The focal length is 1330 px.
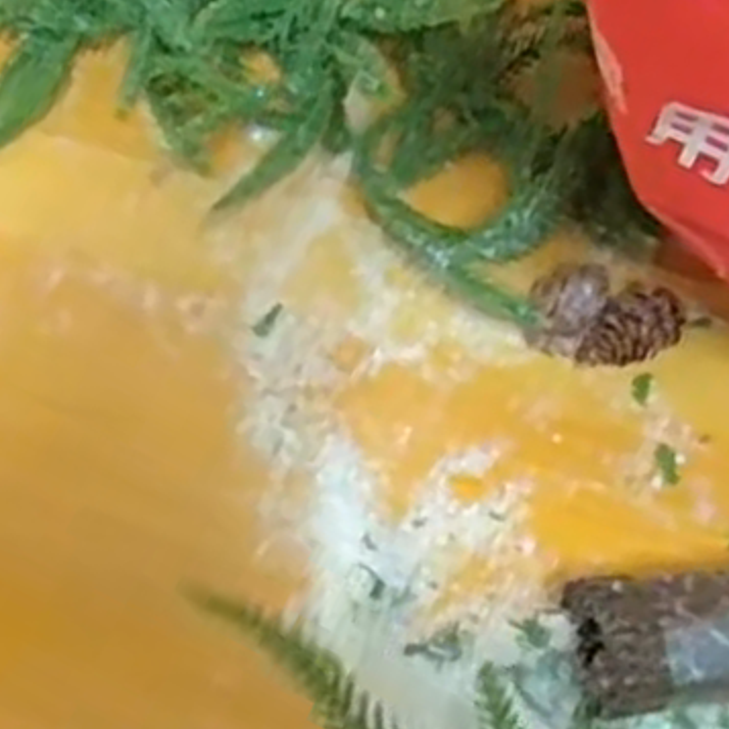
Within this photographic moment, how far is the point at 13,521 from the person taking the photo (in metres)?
0.41

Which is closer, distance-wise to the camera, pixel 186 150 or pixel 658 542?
pixel 658 542

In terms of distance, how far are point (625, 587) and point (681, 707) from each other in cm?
3.8

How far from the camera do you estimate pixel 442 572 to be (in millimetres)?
406

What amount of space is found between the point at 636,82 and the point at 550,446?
157 millimetres

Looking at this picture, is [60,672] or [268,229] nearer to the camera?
[60,672]

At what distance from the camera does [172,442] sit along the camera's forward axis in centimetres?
42.4

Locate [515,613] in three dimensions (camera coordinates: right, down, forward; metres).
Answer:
(0.045, 0.075, 0.401)

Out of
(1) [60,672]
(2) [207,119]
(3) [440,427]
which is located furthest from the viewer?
(2) [207,119]

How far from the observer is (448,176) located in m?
0.47

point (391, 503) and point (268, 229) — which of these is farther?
point (268, 229)

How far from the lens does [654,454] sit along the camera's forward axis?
431 millimetres

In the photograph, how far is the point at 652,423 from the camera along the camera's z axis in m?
0.43

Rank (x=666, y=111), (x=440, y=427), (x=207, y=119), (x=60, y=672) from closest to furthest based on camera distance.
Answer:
(x=666, y=111) < (x=60, y=672) < (x=440, y=427) < (x=207, y=119)

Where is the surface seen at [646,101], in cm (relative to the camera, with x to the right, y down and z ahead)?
(6.3, -5.9, 30.4)

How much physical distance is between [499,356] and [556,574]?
3.03 inches

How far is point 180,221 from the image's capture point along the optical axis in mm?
463

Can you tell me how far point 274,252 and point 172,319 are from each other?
1.70 inches

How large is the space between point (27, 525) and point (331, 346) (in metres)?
0.11

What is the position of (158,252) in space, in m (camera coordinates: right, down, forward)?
(-0.071, -0.039, 0.457)

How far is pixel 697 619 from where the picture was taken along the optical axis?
1.237 feet

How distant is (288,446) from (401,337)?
55 mm

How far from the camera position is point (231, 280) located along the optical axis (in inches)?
17.84
